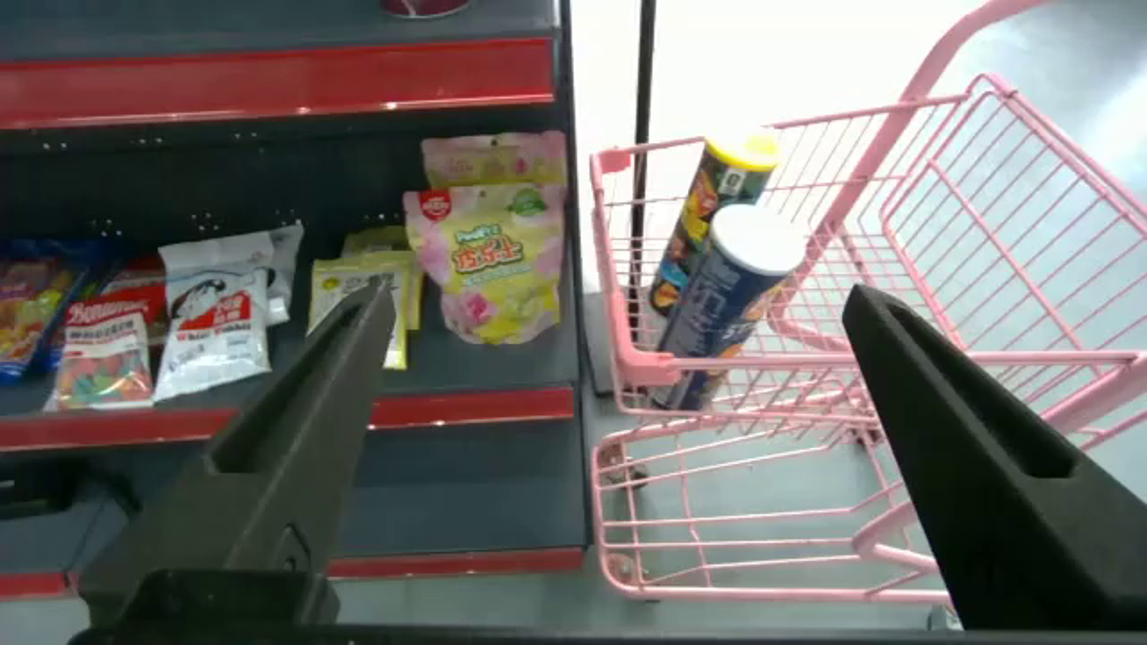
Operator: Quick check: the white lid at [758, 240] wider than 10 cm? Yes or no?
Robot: no
